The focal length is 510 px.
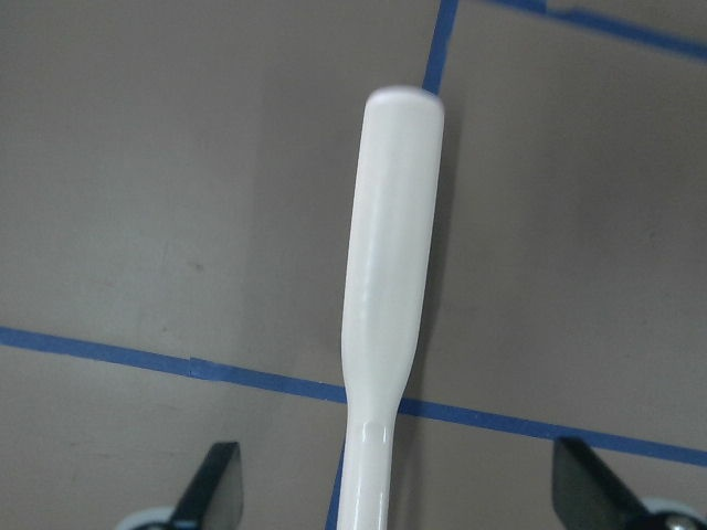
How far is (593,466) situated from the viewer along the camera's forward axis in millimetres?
126

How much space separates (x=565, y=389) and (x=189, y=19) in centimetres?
30.5

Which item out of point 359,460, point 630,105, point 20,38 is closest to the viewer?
point 359,460

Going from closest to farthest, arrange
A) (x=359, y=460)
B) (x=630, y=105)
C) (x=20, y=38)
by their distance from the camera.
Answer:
1. (x=359, y=460)
2. (x=20, y=38)
3. (x=630, y=105)

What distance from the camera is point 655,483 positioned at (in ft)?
1.061

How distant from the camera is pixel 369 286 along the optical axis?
23.9 cm

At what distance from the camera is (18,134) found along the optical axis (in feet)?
0.903

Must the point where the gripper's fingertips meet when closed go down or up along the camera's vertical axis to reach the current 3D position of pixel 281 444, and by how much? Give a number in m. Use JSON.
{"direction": "down", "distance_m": 0.048}

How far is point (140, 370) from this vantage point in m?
0.292

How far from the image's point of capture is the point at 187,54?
278mm

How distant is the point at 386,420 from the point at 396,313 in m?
0.052

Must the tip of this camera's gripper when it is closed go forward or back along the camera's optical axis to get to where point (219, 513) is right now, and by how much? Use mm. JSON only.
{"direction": "back", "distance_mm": 38}

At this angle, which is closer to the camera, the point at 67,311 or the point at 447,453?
the point at 67,311

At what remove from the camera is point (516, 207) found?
0.985 feet

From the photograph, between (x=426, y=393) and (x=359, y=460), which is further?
(x=426, y=393)

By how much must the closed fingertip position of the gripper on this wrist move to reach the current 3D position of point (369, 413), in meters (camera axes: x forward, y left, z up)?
(0.083, 0.006, -0.012)

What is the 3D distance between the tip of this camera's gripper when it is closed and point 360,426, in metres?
0.086

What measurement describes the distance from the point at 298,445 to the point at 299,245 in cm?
11.8

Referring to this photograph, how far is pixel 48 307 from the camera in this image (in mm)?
285

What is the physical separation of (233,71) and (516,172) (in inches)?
6.70

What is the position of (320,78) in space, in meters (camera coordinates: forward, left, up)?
(0.284, 0.022, 0.102)

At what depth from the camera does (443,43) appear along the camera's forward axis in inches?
11.32

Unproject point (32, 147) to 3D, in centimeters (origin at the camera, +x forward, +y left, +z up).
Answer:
(27.7, 17.8, 6.2)

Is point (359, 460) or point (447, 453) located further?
point (447, 453)

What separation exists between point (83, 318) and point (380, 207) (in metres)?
0.182

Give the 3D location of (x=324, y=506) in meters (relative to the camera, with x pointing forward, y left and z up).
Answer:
(0.306, 0.022, -0.147)

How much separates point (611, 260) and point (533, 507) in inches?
6.34
